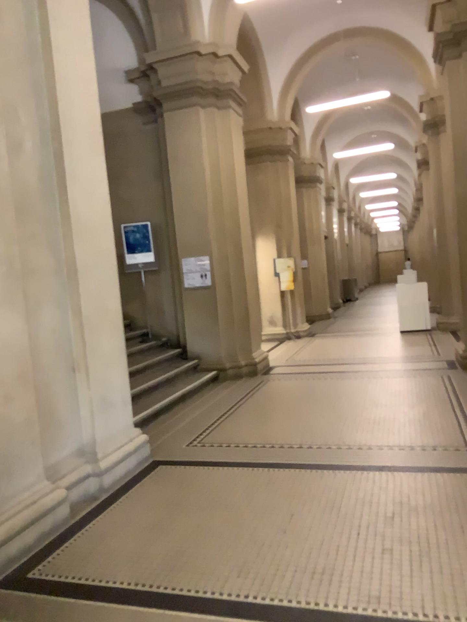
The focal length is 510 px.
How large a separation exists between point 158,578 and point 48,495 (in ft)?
3.25

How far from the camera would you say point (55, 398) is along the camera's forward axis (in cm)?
346

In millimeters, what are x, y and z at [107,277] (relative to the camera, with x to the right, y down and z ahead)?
(-986, -249, 3980)

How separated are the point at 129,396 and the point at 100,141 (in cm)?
207

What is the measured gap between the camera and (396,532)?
9.06 ft

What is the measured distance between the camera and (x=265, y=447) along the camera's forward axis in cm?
428

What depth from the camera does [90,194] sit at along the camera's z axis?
389 centimetres

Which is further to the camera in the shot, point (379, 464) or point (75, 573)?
point (379, 464)

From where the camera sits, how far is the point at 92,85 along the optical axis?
399 cm

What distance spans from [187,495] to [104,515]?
0.56 metres

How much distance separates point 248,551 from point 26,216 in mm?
2415

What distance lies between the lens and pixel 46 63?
357 centimetres

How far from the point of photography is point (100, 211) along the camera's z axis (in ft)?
13.0

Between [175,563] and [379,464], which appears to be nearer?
[175,563]

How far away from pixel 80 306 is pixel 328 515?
87.4 inches

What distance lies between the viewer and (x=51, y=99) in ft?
11.8

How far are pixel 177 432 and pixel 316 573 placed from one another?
2554 mm

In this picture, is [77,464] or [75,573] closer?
[75,573]

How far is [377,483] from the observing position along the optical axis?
135 inches

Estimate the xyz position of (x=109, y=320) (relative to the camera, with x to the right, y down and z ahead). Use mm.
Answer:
(-967, 89, 3982)

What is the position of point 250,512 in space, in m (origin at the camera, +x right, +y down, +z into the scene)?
(0.10, 1.26, 3.17)
